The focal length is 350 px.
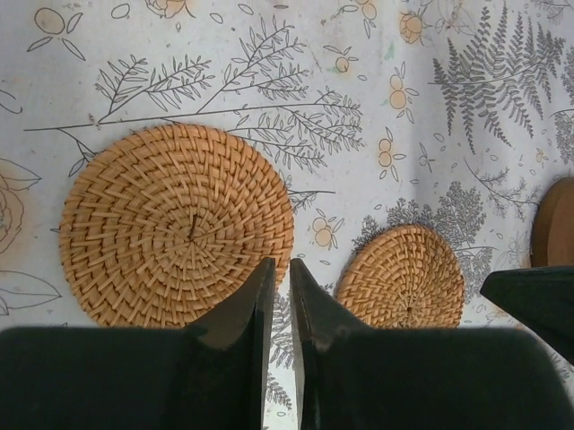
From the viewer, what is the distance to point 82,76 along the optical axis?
133 mm

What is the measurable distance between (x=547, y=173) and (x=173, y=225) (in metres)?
0.299

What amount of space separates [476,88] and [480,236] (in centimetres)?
10.4

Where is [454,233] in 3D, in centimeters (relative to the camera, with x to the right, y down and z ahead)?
(11.3, 0.9, 23.8)

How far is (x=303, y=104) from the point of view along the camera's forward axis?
0.582ft

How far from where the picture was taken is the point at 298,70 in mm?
174

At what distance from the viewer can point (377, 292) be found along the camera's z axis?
0.202 m

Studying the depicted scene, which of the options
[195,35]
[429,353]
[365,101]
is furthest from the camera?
[365,101]

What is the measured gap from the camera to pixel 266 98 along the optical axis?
168 millimetres

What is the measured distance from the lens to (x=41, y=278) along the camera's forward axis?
0.132 metres

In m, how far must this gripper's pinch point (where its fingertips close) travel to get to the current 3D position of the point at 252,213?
0.029

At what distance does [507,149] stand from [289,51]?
0.186 meters

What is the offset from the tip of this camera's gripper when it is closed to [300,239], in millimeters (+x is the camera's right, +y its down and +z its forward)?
(9, -8, 33)

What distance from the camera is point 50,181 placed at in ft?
0.430

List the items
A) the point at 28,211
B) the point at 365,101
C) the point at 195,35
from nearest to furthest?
the point at 28,211
the point at 195,35
the point at 365,101

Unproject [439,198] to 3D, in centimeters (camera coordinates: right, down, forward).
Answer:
(9.9, -1.4, 22.8)

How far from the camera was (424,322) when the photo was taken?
8.76 inches

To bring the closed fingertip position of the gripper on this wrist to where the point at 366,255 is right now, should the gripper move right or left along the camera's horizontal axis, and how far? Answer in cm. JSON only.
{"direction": "right", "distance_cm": 4.7}

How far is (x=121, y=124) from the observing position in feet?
0.461

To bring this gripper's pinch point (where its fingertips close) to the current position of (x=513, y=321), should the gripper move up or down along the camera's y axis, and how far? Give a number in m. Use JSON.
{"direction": "down", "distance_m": 0.063}

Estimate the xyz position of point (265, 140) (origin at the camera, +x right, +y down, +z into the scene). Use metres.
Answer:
(-0.011, -0.039, 0.170)

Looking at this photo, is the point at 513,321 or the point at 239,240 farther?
the point at 513,321

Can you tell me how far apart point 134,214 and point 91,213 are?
0.015 meters

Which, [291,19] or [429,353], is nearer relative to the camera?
[429,353]

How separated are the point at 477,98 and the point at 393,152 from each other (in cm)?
8.6

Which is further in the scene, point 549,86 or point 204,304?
point 549,86

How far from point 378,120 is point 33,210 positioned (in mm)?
171
